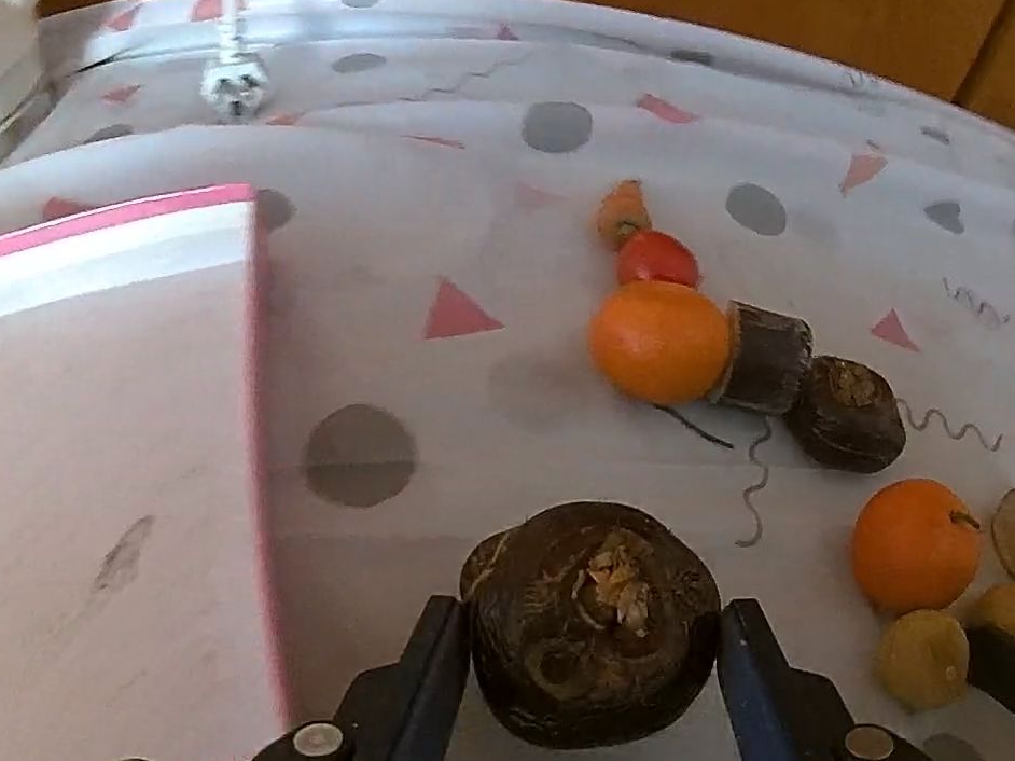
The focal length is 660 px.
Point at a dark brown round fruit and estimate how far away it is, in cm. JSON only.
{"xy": [593, 608], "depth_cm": 10.5}
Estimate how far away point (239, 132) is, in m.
0.22
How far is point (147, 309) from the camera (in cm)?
17.7
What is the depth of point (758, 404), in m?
0.20
